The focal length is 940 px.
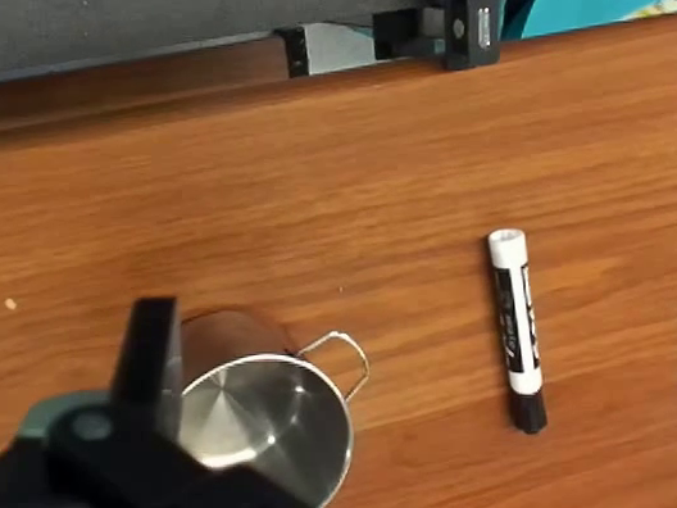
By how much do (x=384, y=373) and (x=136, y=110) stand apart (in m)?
0.197

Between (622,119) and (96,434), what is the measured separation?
472 mm

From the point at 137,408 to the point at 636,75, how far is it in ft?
1.532

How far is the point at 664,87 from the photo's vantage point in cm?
53.9

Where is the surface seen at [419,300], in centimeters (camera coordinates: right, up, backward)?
(4.4, -2.5, -52.1)

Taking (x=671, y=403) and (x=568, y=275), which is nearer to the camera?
(x=568, y=275)

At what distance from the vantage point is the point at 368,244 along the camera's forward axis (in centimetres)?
50.2

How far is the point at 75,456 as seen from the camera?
108 millimetres

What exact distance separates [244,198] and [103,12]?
0.373ft

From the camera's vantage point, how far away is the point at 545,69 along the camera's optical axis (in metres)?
0.512

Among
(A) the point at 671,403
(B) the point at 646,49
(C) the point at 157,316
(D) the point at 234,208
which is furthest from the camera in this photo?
(A) the point at 671,403

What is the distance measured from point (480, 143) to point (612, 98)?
82 mm

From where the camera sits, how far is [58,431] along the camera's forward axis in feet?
0.368

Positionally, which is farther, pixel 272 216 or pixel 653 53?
pixel 653 53

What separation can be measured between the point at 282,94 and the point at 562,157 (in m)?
0.163

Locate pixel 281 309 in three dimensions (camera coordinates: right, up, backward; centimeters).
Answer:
(-3.1, -2.9, -49.5)

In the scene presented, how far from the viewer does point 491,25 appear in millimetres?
474

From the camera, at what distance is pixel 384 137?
49.0cm

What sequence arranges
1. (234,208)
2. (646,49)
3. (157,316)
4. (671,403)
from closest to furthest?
(157,316)
(234,208)
(646,49)
(671,403)

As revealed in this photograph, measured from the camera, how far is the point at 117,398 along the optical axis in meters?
0.123

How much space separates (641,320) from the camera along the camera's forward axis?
0.570 metres

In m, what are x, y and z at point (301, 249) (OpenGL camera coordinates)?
(-0.020, 0.003, -0.491)

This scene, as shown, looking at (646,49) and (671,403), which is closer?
(646,49)
